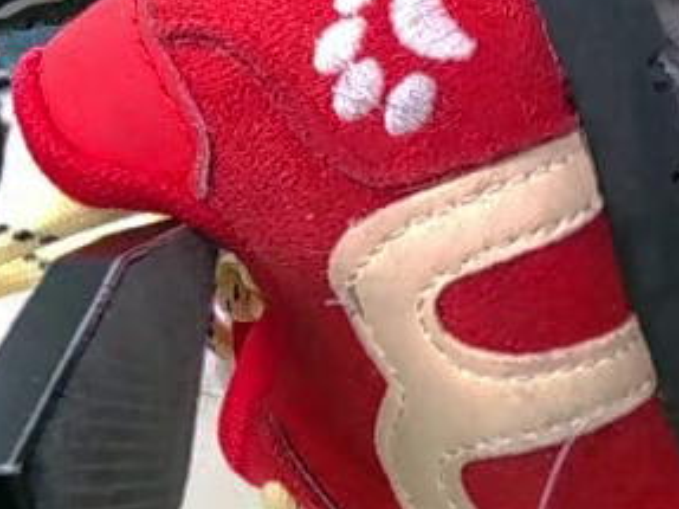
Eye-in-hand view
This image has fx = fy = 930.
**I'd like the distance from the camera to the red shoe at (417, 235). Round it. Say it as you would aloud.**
ten centimetres

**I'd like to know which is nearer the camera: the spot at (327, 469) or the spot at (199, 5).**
the spot at (199, 5)

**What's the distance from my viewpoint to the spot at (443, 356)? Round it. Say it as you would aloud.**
ten centimetres

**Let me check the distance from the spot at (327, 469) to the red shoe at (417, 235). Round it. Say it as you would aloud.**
four centimetres

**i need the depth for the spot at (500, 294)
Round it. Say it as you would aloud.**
ten centimetres

